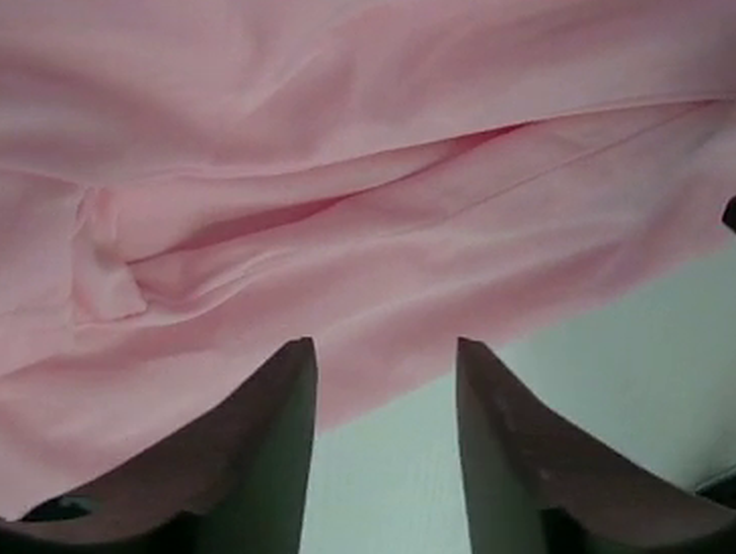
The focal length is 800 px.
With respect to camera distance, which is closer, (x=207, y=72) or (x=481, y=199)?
(x=207, y=72)

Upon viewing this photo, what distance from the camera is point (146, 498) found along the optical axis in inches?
3.04

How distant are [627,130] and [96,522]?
0.902 ft

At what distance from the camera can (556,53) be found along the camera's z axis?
262mm

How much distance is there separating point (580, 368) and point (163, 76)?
274 mm

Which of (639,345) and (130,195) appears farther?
(639,345)

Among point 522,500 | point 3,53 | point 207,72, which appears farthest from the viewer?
point 207,72

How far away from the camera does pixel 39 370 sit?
0.227 metres

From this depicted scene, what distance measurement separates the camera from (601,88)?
0.920ft

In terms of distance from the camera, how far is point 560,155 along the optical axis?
0.289 metres

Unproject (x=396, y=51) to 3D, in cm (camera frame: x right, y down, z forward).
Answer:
(0.8, -6.6, 23.1)

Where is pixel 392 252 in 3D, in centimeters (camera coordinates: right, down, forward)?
(0.9, -0.8, 27.5)

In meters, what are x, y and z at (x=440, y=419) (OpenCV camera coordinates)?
(0.033, 0.064, 0.361)

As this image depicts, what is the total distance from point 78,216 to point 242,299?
5.8 centimetres

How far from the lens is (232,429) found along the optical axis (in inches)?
3.88

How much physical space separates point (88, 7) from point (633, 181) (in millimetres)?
226

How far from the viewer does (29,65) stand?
0.181 metres

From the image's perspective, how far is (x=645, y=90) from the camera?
0.294 m

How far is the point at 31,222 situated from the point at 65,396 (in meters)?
0.058

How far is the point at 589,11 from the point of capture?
26.2 cm

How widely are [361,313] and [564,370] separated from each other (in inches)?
6.07

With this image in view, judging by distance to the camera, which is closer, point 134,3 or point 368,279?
point 134,3

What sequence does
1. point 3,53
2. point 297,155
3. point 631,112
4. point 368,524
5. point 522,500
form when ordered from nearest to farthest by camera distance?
point 522,500 → point 3,53 → point 297,155 → point 631,112 → point 368,524
